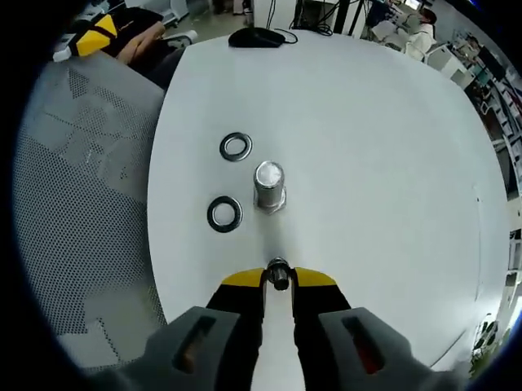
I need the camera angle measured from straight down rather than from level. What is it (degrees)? 15
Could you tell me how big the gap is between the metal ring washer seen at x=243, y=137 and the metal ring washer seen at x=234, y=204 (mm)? 38
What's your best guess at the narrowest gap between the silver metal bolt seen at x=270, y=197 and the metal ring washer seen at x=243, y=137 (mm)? 46
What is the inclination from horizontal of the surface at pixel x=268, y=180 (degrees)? 4
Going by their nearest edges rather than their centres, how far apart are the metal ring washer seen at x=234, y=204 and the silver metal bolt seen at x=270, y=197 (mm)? 16
